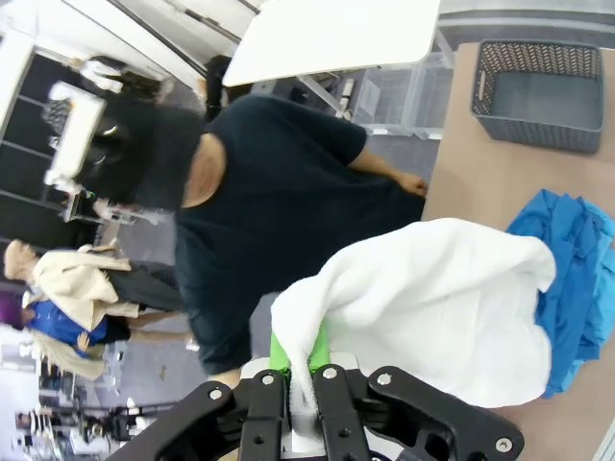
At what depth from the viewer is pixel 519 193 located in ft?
2.22

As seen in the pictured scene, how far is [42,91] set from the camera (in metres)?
4.44

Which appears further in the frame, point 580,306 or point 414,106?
point 414,106

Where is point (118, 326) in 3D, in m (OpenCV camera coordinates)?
(-1.386, 0.676, 2.216)

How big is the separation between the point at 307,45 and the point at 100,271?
1.72 m

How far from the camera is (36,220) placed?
4968mm

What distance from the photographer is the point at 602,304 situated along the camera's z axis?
0.49 m

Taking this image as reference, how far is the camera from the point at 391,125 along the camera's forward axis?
1.86 meters

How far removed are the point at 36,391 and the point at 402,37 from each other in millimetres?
7881

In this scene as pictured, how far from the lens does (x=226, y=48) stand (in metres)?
2.96

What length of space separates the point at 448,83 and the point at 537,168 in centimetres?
137.3

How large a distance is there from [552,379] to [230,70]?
1864 millimetres

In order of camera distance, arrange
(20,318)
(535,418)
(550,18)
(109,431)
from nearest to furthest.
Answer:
(535,418) → (109,431) → (550,18) → (20,318)

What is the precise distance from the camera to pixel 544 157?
645mm

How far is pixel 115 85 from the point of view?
184.69 inches

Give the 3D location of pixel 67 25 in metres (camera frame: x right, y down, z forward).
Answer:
(-3.061, -2.641, 3.066)

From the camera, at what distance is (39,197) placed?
4.93m

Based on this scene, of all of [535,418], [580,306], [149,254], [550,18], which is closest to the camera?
[580,306]

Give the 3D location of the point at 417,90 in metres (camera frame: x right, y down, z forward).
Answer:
(0.620, -0.814, 1.807)

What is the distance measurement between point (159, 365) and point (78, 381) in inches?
136.20

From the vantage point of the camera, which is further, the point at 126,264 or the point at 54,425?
the point at 54,425

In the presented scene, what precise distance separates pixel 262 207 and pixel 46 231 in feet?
21.55

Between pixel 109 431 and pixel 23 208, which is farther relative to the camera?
pixel 23 208
